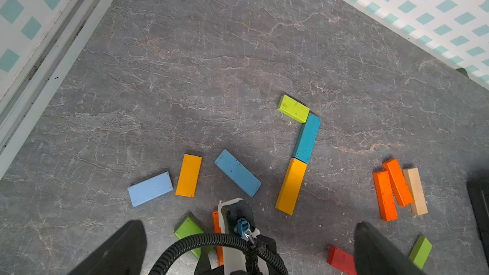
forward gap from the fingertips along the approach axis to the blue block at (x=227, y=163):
0.246 m
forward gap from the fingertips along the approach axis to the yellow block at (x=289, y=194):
0.238 m
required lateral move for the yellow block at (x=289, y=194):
Right
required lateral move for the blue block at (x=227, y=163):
Left
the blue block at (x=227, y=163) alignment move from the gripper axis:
0.034 m left / 0.172 m down
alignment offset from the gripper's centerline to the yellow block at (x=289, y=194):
0.075 m right / 0.232 m down
